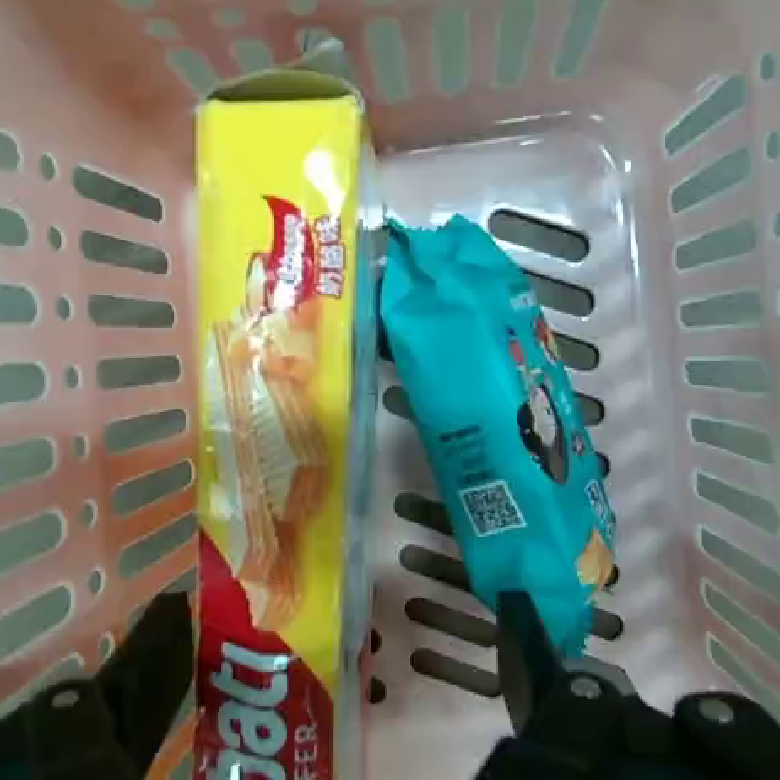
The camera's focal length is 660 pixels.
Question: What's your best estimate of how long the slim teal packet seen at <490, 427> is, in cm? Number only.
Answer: 12

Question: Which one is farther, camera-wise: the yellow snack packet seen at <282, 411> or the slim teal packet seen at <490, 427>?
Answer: slim teal packet

